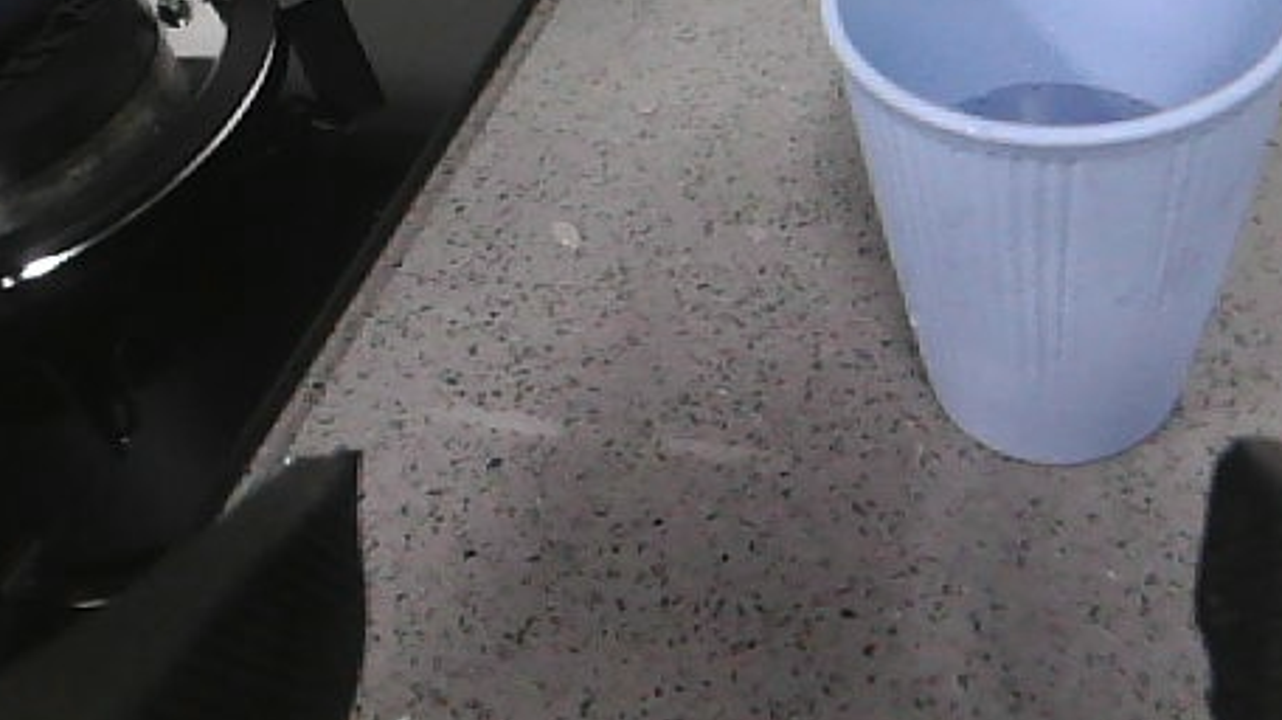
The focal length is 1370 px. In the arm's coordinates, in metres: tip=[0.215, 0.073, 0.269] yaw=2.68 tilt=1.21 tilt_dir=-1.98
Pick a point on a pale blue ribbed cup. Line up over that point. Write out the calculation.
Pale blue ribbed cup: pixel (1072, 150)
Where the gripper would land: below the picture
Gap right in the picture ≈ 0.038 m
Gap up in the picture ≈ 0.090 m
Picture right, in the arm's axes = (cos(yaw), sin(yaw)) = (cos(2.68), sin(2.68)) = (-0.895, 0.445)
Picture up, in the arm's axes = (-sin(yaw), cos(yaw)) = (-0.445, -0.895)
Move = gap right × picture right + gap up × picture up = 0.038 × (-0.895, 0.445) + 0.090 × (-0.445, -0.895) = (-0.074, -0.064) m
Target = tip + move = (0.215, 0.073) + (-0.074, -0.064) = (0.141, 0.009) m
Length of the move = √((-0.074)² + (-0.064)²) = 0.098 m
Already lined up (within 0.02 m)? 0.098 ≥ 0.02, so no
